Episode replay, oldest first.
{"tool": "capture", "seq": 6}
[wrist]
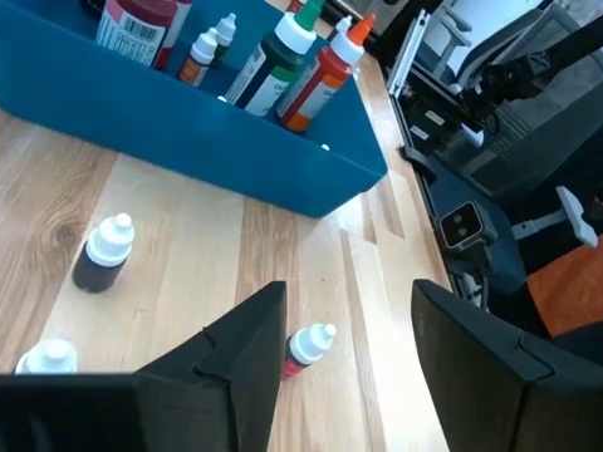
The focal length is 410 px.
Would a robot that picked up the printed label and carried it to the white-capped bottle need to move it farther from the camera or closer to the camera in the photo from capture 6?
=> Closer
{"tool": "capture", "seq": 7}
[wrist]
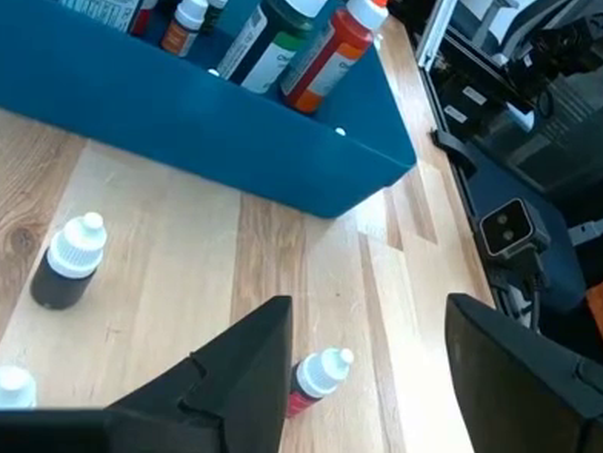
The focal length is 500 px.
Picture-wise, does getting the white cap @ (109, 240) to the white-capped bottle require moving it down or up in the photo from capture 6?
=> Down
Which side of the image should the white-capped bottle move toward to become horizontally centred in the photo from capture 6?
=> Right
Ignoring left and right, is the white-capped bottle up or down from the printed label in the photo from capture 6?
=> Down
